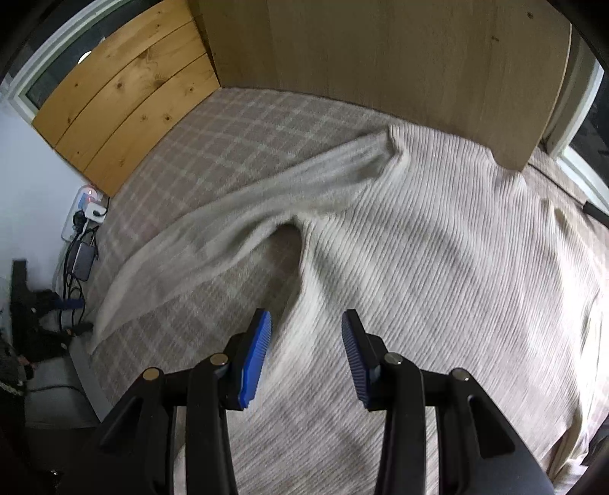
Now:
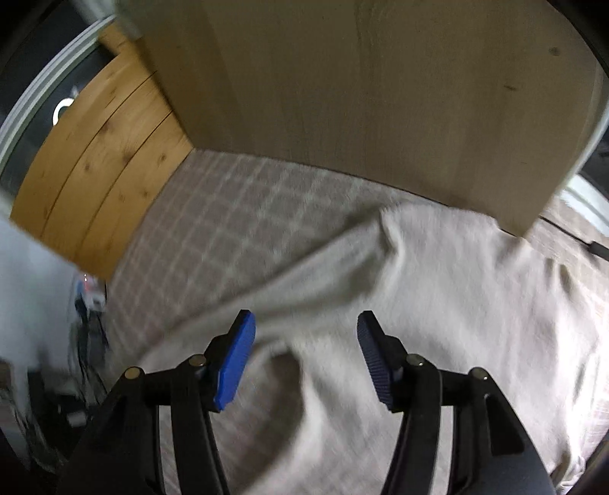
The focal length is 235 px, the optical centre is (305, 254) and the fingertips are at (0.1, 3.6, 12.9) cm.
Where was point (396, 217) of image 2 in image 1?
[402, 132]
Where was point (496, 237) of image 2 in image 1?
[493, 167]
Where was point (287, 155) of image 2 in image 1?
[309, 90]
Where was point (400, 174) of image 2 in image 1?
[407, 107]
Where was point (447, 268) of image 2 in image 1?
[448, 177]
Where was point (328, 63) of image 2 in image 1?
[354, 15]
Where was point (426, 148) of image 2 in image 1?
[430, 84]
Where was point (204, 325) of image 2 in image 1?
[207, 213]
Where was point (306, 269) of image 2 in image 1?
[317, 162]
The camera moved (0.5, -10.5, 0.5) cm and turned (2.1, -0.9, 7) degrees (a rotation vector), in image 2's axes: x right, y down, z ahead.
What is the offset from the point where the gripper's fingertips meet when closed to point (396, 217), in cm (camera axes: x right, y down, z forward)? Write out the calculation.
In image 1: (402, 132)
Lens distortion: too large to triangulate
Depth by eye: about 22.2 cm
Right of the camera: about 9.2 cm
Down from the camera: about -3.7 cm
Offset = (right, down, depth) - fingertips = (9.2, -3.7, 22.2) - (0.1, 3.6, 12.9) = (9.1, -7.3, 9.3) cm
Between the fingers? no
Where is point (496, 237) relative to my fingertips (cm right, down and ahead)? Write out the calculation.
In image 1: (493, 167)
Lens distortion: too large to triangulate
Depth by eye: about 18.6 cm
Right of the camera: about 20.2 cm
Down from the camera: about -1.8 cm
Offset = (right, down, depth) - fingertips = (20.2, -1.8, 18.6) - (0.1, 3.6, 12.9) = (20.1, -5.4, 5.7) cm
Between the fingers? no
